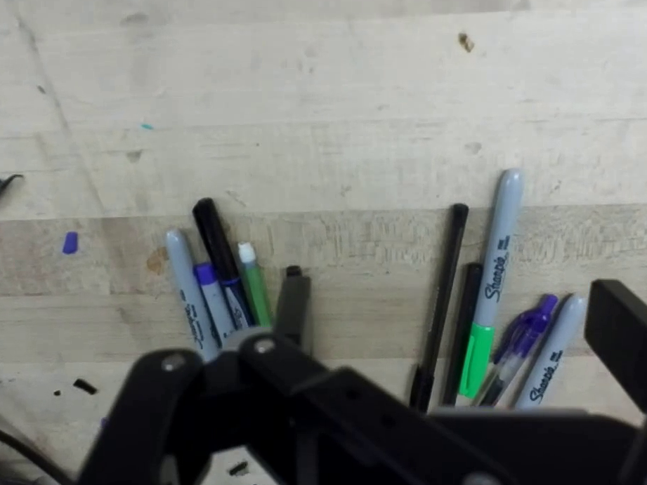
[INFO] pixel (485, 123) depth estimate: 9.6 in
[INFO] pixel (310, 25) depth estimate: 9.2 in
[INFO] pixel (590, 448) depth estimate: 3.3 in
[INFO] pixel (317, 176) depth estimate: 10.3 in
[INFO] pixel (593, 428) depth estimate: 3.5 in
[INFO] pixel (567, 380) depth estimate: 11.7 in
